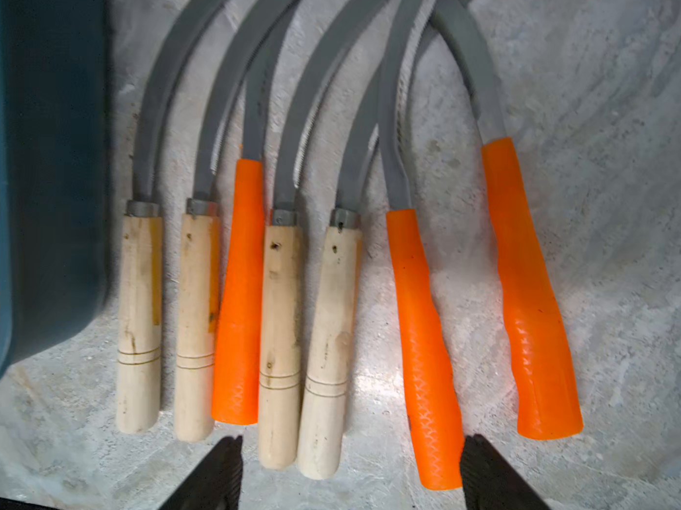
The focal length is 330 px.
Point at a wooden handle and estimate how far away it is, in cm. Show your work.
Location: (334, 313)
Opposite edges: (315, 479), (345, 229)
Size in pixels = sqrt((345 - 315)**2 + (479 - 229)**2) = 252 px
Real size ~ 12.4 cm
Depth = focal length * real size / size in pixels = 330 * 12.4 / 252 = 16.2 cm
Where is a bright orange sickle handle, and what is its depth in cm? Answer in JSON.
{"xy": [240, 308], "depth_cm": 18.7}
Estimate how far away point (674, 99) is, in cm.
15.6
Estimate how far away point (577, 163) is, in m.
0.165
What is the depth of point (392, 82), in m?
0.170
